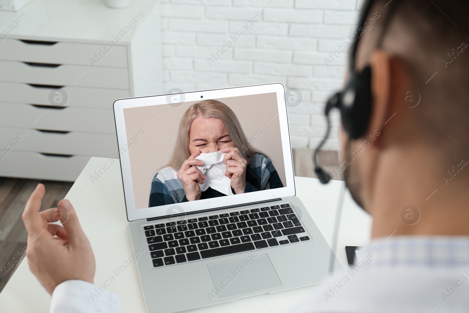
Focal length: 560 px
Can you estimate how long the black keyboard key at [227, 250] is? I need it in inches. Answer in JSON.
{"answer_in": 3.6}
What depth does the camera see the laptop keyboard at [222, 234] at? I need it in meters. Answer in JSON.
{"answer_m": 0.992}
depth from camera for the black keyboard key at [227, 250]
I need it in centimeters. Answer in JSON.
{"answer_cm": 96.1}
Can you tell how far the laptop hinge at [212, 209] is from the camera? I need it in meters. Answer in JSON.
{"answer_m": 1.049}
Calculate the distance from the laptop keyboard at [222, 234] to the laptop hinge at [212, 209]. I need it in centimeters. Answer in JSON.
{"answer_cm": 7.2}
